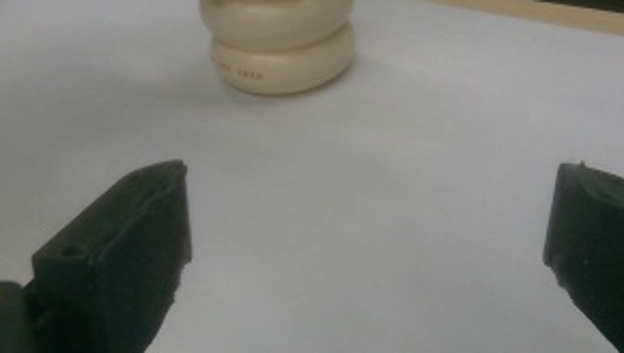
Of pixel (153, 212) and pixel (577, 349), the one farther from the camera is pixel (577, 349).
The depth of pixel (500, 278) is 0.198 m.
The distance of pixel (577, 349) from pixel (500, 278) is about 0.038 m.
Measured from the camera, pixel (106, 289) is 0.064 m away.
